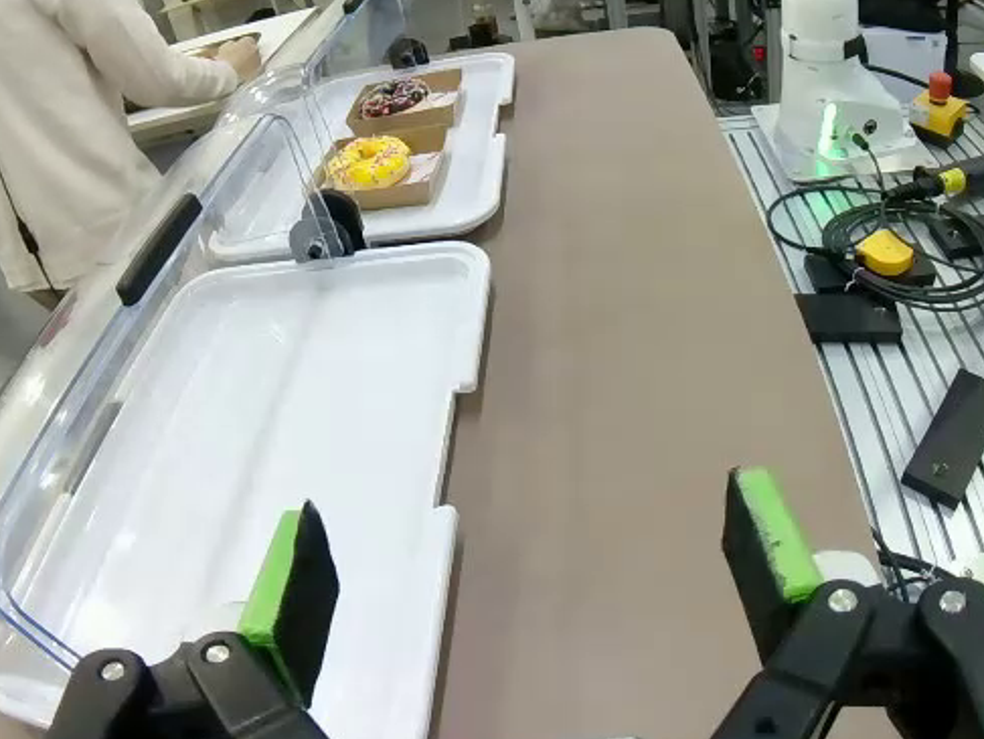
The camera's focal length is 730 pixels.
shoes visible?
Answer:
No.
